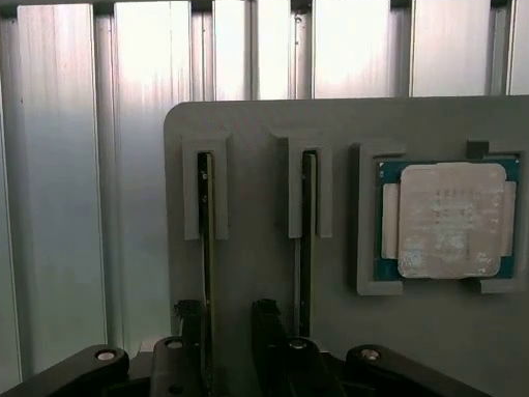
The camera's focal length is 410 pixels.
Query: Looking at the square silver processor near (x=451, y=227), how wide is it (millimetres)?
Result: Best guess: 38 millimetres.
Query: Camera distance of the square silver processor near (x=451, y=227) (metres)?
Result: The square silver processor near (x=451, y=227) sits about 0.15 metres away.
